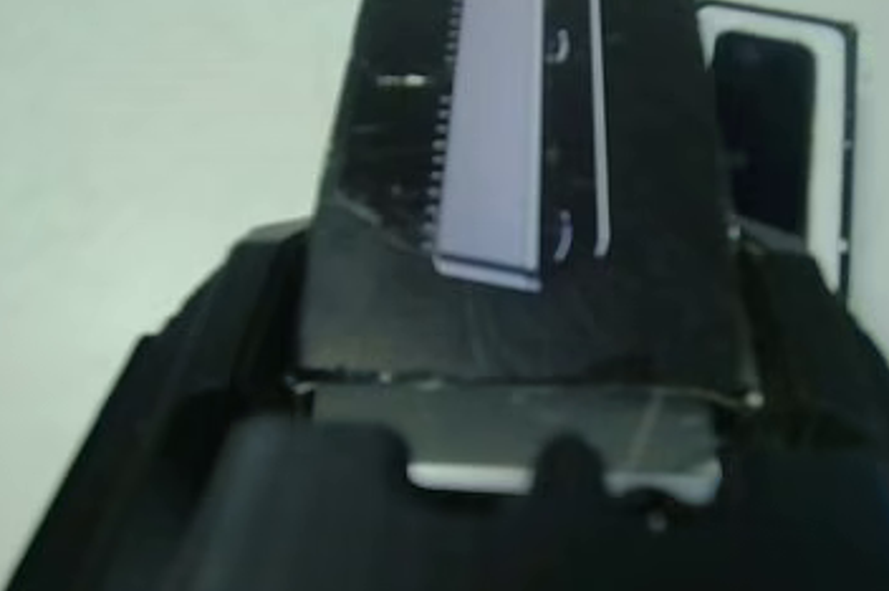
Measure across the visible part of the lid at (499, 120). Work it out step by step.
Physical size: about 5.0 cm
Edge pixels: (341, 112), (716, 133)
Apparent size = sqrt((716 - 341)^2 + (133 - 112)^2) = 376 px
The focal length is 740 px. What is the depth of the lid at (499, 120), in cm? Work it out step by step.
Distance from the camera = focal length * physical size / apparent size = 740 * 5.0 / 376 = 9.8 cm
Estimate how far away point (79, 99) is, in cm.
21.7
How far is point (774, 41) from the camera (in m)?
0.200
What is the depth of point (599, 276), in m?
0.086
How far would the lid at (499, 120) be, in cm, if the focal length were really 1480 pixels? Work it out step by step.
Distance from the camera = focal length * physical size / apparent size = 1480 * 5.0 / 376 = 19.7 cm
